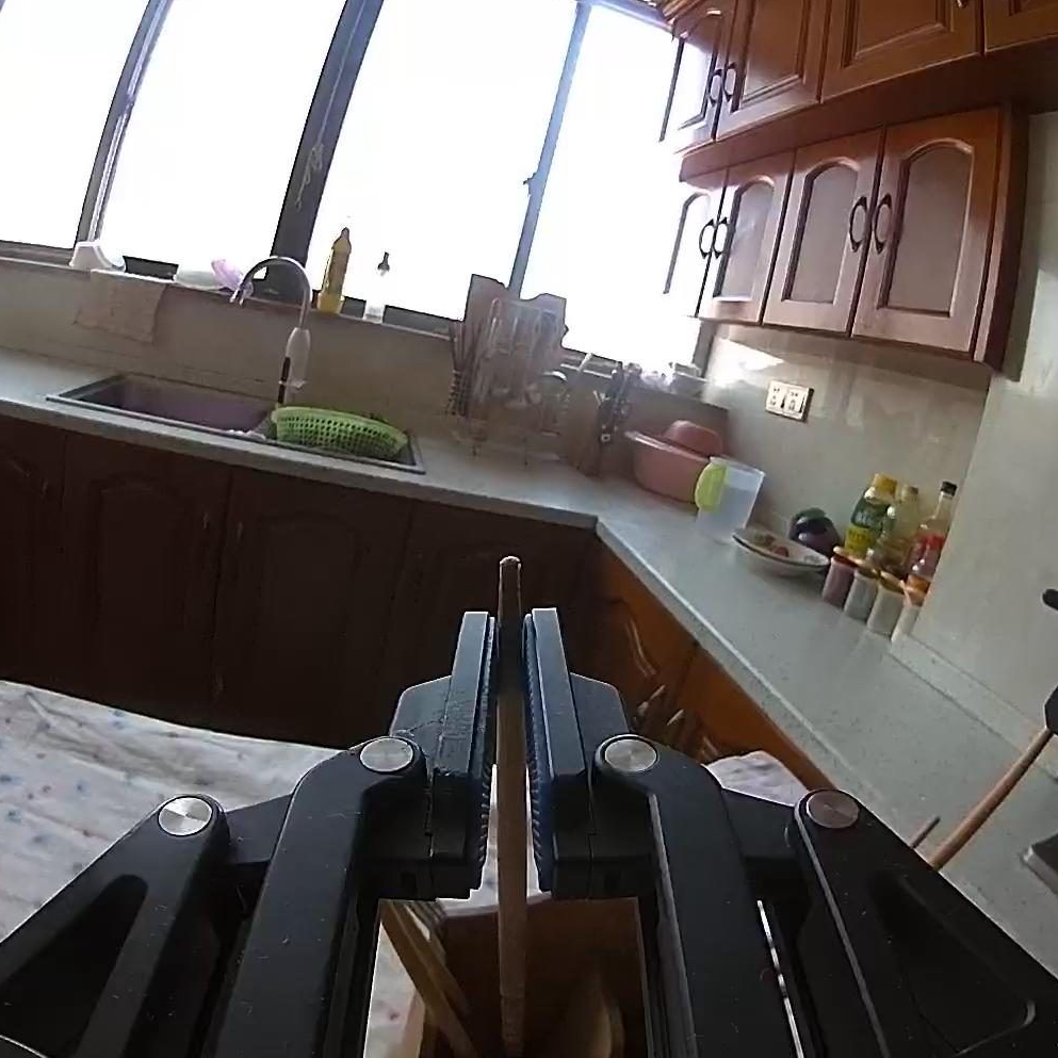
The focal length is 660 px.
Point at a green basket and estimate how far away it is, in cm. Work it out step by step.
Position in the image: (311, 428)
Edge pixels: (271, 422), (408, 443)
Size in pixels = sqrt((408 - 271)^2 + (443 - 422)^2) = 139 px
Actual size: about 28.8 cm
Depth = focal length * actual size / size in pixels = 660 * 28.8 / 139 = 136.7 cm
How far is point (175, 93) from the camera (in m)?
1.566
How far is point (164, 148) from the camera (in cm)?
160.4
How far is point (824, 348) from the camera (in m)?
1.357
